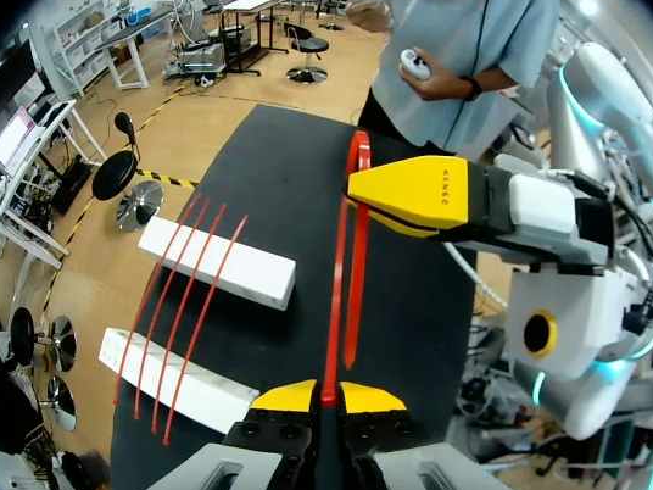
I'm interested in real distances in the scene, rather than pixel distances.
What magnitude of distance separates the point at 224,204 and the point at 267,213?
0.333 feet

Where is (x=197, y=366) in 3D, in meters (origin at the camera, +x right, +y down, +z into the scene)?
(-0.239, 0.216, 0.393)

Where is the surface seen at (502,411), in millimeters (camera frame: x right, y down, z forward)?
(865, 785, 841)

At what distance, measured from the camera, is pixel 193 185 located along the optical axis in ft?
4.737

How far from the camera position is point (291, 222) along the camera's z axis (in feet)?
1.750

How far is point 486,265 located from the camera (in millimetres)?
1470

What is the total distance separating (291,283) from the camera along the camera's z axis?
16.43 inches

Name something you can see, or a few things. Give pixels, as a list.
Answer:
- red tape strip (357,278)

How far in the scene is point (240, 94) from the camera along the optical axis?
1860 millimetres

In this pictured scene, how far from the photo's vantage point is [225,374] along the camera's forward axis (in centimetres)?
39.8

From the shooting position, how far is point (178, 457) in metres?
0.308

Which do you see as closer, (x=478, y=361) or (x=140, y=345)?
(x=140, y=345)

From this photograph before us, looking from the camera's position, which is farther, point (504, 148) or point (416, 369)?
point (504, 148)

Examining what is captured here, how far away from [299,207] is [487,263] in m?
1.471

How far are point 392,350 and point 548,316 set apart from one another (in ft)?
1.279

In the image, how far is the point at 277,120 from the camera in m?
0.658

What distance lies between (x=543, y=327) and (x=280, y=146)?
2.095ft

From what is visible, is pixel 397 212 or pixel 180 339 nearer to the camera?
pixel 397 212
